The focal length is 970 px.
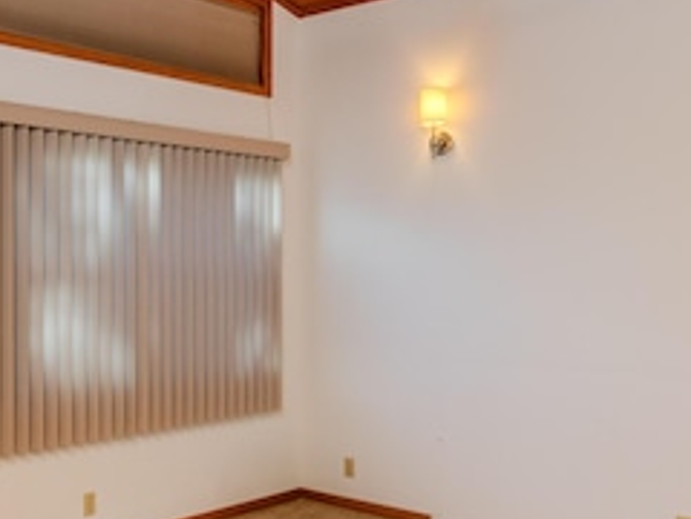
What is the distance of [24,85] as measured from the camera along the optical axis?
14.7ft

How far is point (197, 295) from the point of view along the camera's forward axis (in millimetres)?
5295

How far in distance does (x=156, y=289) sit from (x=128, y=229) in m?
0.37

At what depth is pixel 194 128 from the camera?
17.6 feet

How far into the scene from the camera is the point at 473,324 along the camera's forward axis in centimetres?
530

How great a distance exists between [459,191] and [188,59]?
1.65 m

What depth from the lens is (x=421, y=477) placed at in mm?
5459

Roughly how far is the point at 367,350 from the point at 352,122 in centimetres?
134

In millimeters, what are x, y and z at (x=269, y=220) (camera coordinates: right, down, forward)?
(-469, -221, 5801)

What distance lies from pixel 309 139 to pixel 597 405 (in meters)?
2.35

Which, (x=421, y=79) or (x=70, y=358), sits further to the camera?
(x=421, y=79)

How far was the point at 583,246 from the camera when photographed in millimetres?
4974

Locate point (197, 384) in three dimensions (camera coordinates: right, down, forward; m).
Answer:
(-0.83, 0.70, 5.26)

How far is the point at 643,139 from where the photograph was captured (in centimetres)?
483

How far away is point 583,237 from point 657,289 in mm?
445

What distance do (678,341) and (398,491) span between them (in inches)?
69.4

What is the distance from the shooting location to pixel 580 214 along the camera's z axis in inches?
197

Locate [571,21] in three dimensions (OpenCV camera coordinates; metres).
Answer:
(1.07, -1.14, 5.07)

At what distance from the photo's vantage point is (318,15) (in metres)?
6.06

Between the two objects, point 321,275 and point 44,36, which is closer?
point 44,36
